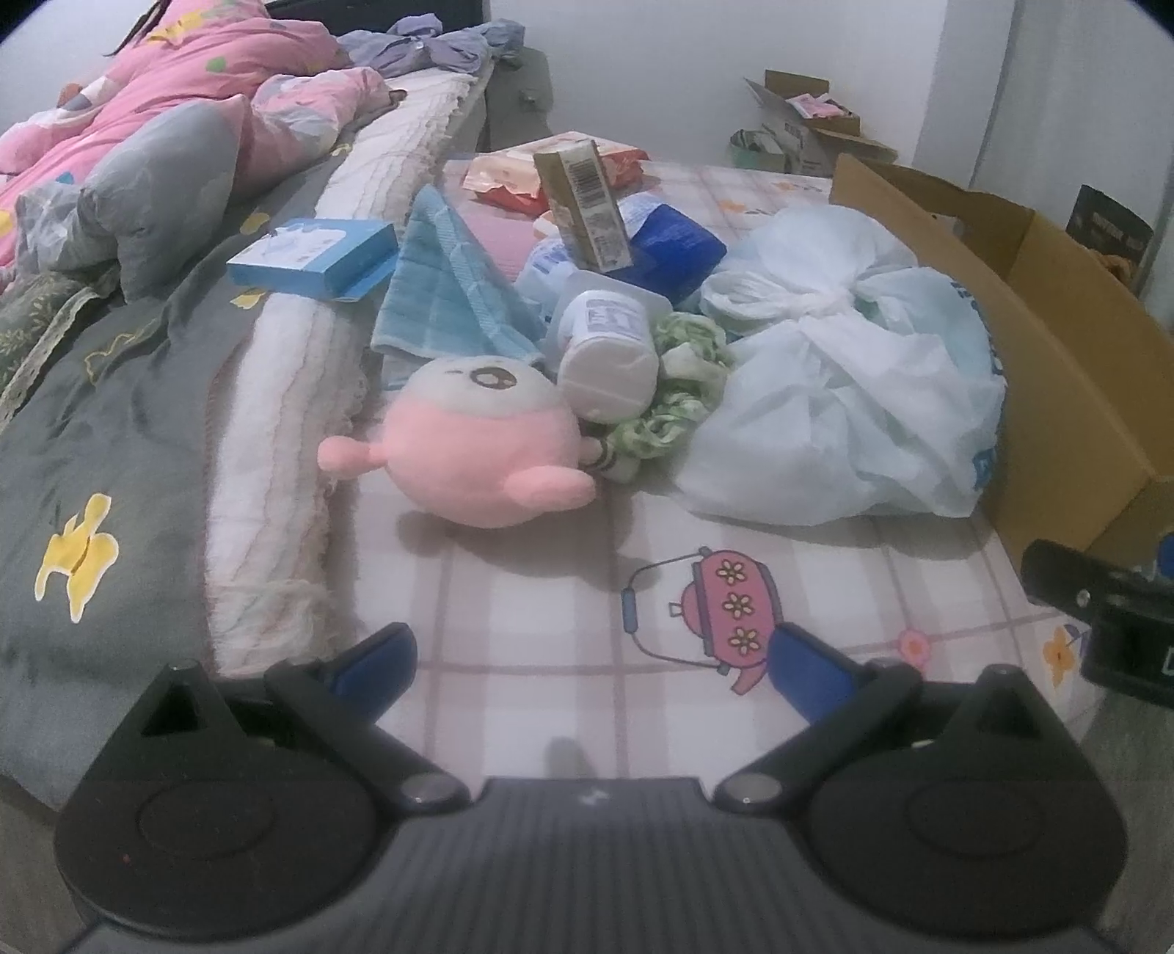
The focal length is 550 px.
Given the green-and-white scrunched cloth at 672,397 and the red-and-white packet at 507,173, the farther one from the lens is the red-and-white packet.
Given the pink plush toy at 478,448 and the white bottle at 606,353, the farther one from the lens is the white bottle.
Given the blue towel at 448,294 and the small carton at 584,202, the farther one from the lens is the blue towel.
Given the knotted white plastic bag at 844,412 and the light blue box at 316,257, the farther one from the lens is the light blue box.
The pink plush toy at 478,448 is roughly 0.072 m across.
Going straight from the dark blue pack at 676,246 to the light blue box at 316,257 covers 0.224 m.
